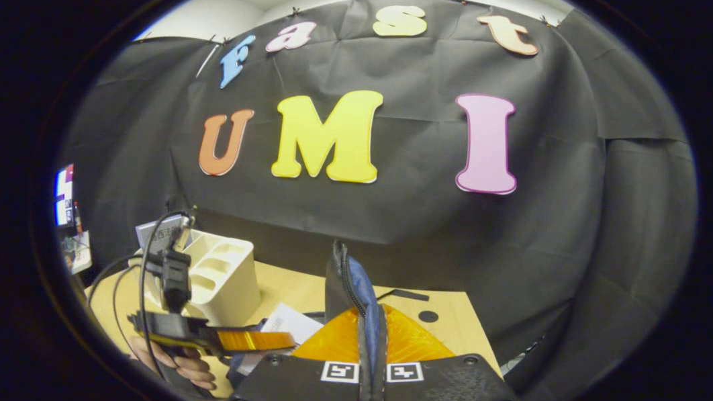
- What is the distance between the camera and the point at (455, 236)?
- 54.6 cm
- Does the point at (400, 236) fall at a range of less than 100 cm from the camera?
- yes
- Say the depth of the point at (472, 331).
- 41.4 cm
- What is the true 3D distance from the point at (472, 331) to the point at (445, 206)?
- 38.7 cm
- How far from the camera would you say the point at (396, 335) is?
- 8.9 cm
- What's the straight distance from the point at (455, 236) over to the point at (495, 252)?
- 13.6 cm
